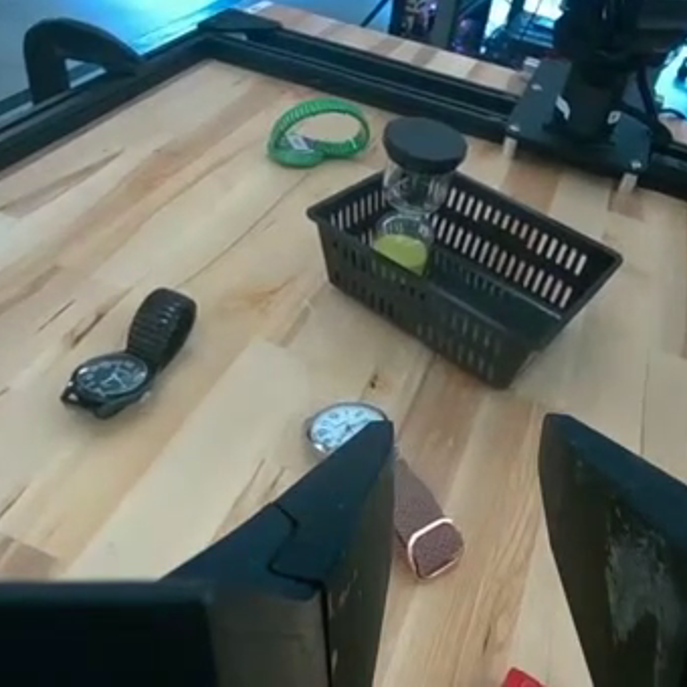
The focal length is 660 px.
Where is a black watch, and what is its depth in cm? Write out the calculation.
Position in the image: (112, 380)
Opposite edges: (84, 407), (191, 300)
Span in pixels = √((191 - 84)² + (407 - 300)²) = 151 px
Real span ≈ 7.4 cm
Depth = focal length · real span / span in pixels = 660 · 7.4 / 151 = 32.3 cm
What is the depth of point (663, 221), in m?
0.54
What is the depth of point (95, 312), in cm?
36.2
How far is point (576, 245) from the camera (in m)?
0.40
